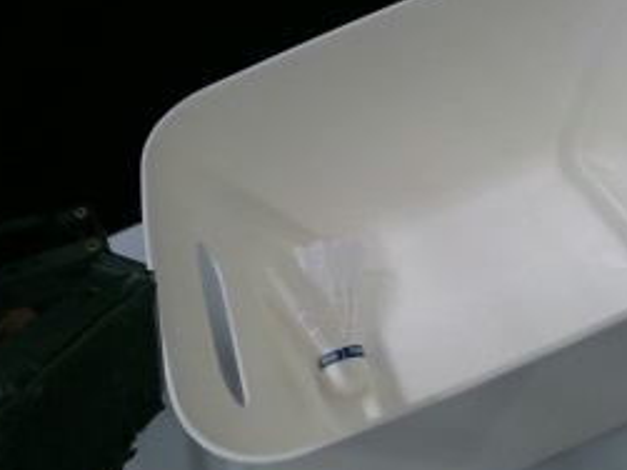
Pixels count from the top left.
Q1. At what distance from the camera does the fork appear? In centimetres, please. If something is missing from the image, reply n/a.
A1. n/a

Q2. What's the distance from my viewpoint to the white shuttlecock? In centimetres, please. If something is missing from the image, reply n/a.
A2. approximately 31.8 centimetres

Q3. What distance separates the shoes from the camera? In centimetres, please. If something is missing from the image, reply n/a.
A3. n/a

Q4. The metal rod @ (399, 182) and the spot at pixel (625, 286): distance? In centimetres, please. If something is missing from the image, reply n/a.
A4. n/a

